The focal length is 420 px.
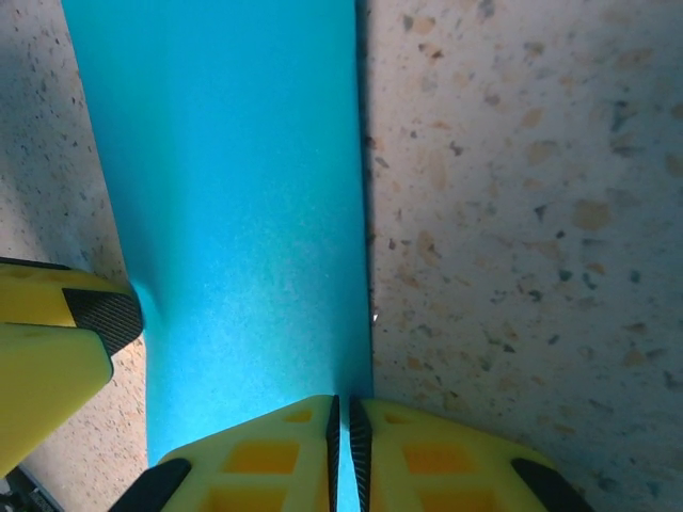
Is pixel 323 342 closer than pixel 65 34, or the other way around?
pixel 323 342

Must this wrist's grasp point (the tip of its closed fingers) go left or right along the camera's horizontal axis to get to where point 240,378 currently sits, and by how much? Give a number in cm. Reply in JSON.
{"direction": "left", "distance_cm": 3.0}

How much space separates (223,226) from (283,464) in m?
0.055

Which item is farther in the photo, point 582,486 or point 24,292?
point 24,292

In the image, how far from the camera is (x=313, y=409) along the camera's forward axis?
0.081m

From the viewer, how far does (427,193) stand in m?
0.066

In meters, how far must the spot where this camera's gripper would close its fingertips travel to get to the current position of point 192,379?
0.064

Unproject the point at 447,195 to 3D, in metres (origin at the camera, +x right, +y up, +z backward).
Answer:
(0.016, 0.010, -0.064)

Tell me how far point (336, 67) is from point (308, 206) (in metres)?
0.025

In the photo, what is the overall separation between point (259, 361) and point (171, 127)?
2.41 inches

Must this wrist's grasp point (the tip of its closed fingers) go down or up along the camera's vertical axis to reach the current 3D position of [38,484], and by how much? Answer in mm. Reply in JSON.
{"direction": "down", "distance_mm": 184}

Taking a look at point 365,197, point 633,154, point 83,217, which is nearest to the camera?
point 633,154

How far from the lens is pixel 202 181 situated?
3.86 inches

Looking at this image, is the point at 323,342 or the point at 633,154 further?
the point at 323,342

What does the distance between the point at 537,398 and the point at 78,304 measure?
136 mm

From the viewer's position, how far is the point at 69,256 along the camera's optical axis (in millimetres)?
164

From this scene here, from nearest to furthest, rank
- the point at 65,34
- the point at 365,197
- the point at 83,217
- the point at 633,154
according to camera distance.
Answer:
the point at 633,154, the point at 365,197, the point at 65,34, the point at 83,217

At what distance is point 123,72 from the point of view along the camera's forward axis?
4.04 inches

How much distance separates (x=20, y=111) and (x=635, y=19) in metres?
0.181

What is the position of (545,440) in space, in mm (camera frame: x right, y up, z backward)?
(33, -29, -68)

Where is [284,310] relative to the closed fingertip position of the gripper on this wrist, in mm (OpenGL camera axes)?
(-15, 23, -2)

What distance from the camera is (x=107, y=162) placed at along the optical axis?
0.400 feet

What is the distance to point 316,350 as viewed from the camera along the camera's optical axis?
0.305ft

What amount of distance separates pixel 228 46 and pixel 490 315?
0.069 meters

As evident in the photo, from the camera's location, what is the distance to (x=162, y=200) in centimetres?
11.1

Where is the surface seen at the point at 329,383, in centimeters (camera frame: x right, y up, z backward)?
(-0.3, -2.8, -9.4)

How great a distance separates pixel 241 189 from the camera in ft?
0.296
